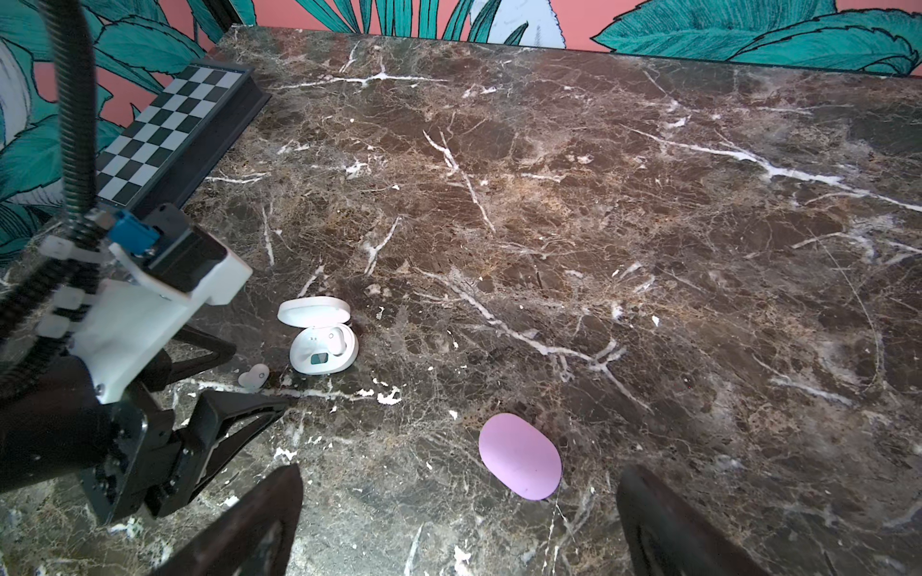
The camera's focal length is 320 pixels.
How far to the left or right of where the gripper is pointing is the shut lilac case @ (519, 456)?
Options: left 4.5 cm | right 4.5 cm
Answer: right 4.5 cm
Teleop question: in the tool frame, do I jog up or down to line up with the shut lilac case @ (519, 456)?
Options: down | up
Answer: down
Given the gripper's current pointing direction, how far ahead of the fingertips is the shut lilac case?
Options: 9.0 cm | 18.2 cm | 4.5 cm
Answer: 9.0 cm
